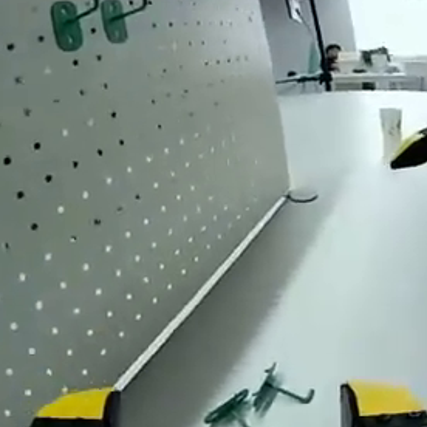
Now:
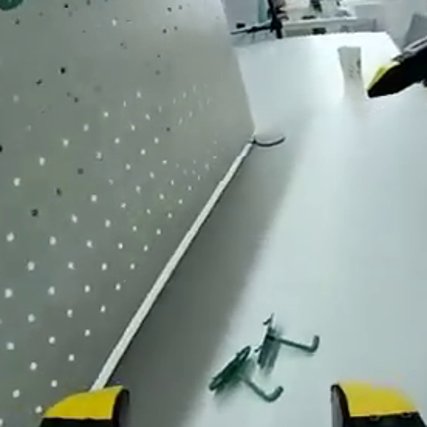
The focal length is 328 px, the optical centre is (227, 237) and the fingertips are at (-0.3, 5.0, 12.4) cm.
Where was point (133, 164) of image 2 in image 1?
[169, 207]
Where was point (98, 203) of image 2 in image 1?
[131, 239]
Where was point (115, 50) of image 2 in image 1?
[164, 97]
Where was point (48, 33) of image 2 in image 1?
[104, 76]
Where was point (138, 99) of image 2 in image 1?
[180, 146]
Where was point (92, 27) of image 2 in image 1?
[144, 73]
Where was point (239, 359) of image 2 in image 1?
[237, 399]
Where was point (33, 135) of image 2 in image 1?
[80, 170]
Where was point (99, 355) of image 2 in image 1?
[110, 374]
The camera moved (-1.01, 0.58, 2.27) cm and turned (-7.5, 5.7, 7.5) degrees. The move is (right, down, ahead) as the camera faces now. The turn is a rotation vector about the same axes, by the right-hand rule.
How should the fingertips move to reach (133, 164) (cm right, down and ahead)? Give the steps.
In image 1: (169, 207)
Lens distortion: small
Without the rotation = (169, 207) rotated by (7.5, -5.7, -7.5) degrees = (127, 172)
Parallax in y = 172 - 164 = 8 px, too small to triangulate
Depth by eye ≈ 28.7 cm
Right of the camera ≈ -8.6 cm
Down from the camera ≈ -6.6 cm
From the fingertips = (right, down, depth) - fingertips = (-8.6, -6.6, 28.7) - (-0.3, 5.0, 12.4) = (-8.3, -11.6, 16.3) cm
Between the fingers? no
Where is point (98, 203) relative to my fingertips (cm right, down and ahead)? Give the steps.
In image 1: (131, 239)
Lens distortion: small
Without the rotation = (131, 239) rotated by (7.5, -5.7, -7.5) degrees = (92, 211)
Parallax in y = 211 - 203 = 8 px, too small to triangulate
Depth by eye ≈ 25.1 cm
Right of the camera ≈ -10.5 cm
Down from the camera ≈ -2.7 cm
From the fingertips = (right, down, depth) - fingertips = (-10.5, -2.7, 25.1) - (-0.3, 5.0, 12.4) = (-10.2, -7.7, 12.7) cm
Between the fingers? no
